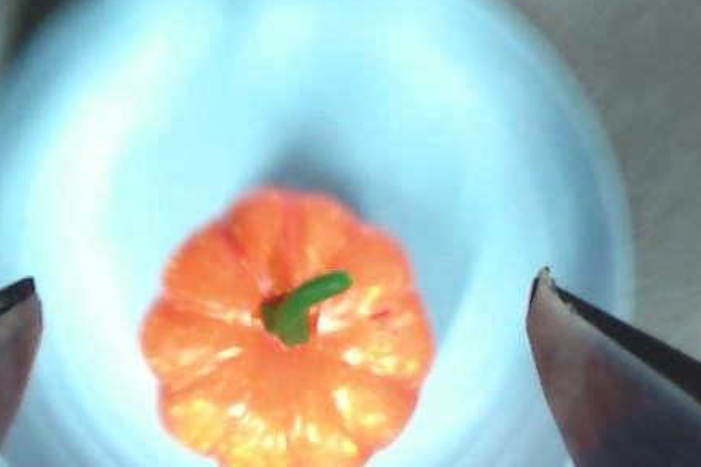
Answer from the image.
How wide is the pumpkin, for grasping purposes? In centimeters, please. Number only.
=> 7.2
The pumpkin near (290, 339) and the plate near (293, 55): distance? In centimeters, please. Number only.
=> 10.1
